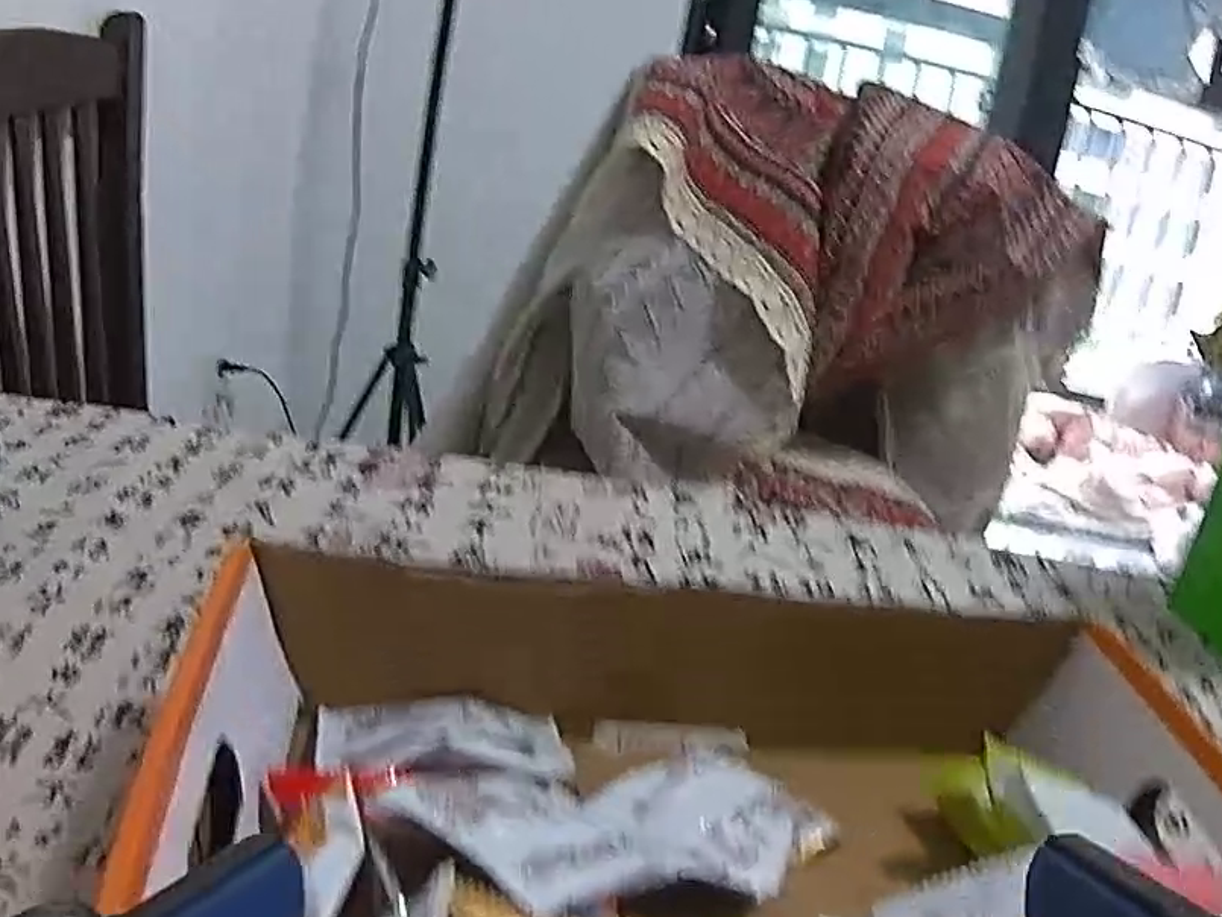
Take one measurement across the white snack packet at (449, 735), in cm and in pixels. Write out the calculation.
True size ≈ 8.6 cm
Opposite edges: (317, 728), (563, 742)
Size in pixels = sqrt((563 - 317)^2 + (742 - 728)^2) = 246 px
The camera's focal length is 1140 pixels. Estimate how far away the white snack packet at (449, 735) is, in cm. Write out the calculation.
Distance from the camera = focal length * true size / size in pixels = 1140 * 8.6 / 246 = 39.9 cm
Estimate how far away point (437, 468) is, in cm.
63.0
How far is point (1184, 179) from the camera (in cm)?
340.1
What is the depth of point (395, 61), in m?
1.538
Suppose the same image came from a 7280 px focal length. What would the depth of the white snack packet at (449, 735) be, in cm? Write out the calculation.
Distance from the camera = focal length * true size / size in pixels = 7280 * 8.6 / 246 = 254.5 cm
